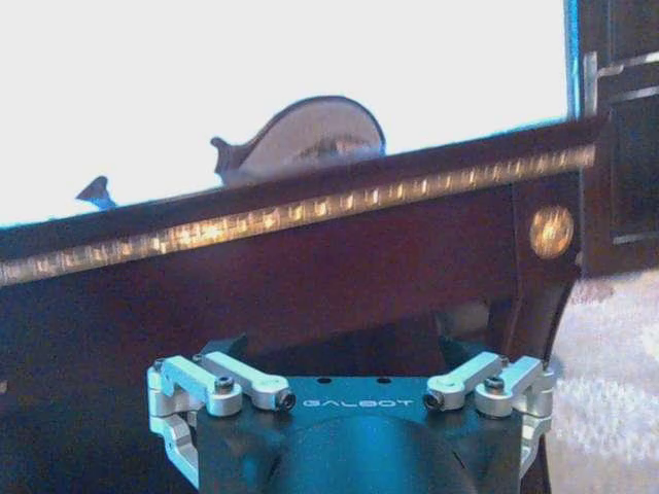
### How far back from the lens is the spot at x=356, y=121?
4.5 feet

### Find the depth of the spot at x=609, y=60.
5.1 feet

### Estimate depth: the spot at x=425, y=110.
5.2 feet

